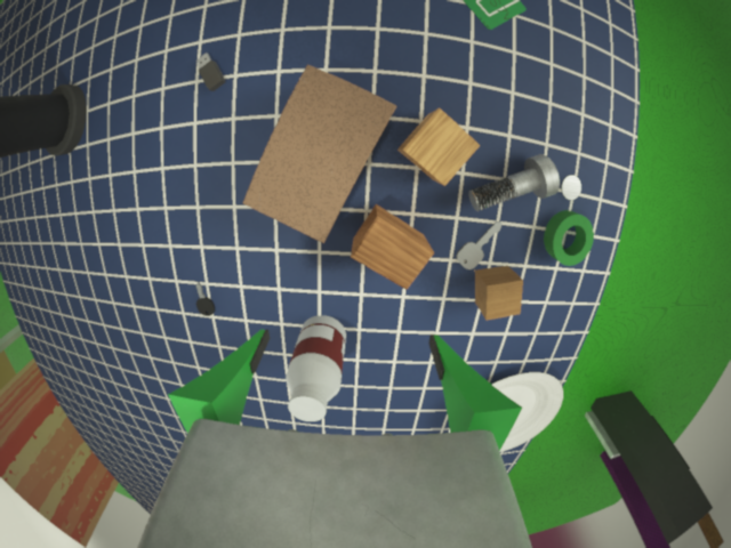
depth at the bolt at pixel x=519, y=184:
8.9 in
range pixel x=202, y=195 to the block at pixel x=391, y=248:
7.4 in
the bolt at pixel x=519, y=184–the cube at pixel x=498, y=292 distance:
3.8 in
